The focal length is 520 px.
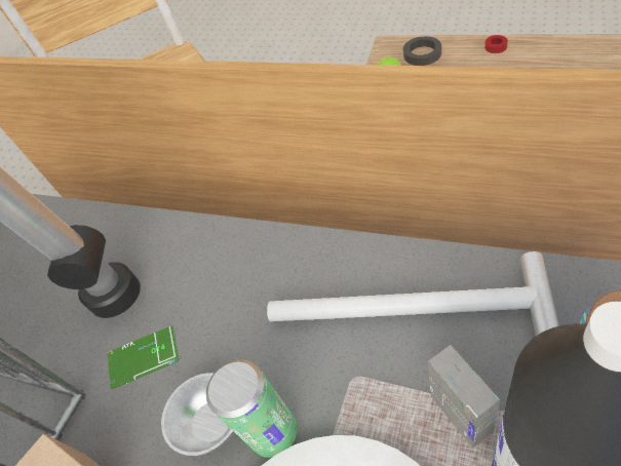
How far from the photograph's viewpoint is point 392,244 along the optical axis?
681 millimetres

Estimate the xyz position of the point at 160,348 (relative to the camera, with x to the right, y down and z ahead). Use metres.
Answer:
(-0.185, 0.144, 0.660)

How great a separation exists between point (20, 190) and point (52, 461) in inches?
10.82

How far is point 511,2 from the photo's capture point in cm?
231.1

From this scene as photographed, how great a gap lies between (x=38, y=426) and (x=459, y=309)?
482 millimetres

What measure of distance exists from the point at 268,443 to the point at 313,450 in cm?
4.9

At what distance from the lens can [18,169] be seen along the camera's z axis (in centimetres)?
227.5

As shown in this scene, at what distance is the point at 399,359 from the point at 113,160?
74.0 cm

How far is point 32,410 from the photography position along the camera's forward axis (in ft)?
2.124

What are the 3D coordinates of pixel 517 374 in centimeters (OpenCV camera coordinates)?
(12.7, 8.7, 30.6)

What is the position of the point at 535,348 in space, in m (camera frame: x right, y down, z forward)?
(0.137, 0.070, 0.303)

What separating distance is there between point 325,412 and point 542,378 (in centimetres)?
32.4

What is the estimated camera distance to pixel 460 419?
483 millimetres

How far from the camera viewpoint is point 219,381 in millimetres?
466

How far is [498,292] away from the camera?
1.889ft

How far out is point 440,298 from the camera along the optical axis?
1.928ft

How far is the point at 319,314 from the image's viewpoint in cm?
61.8
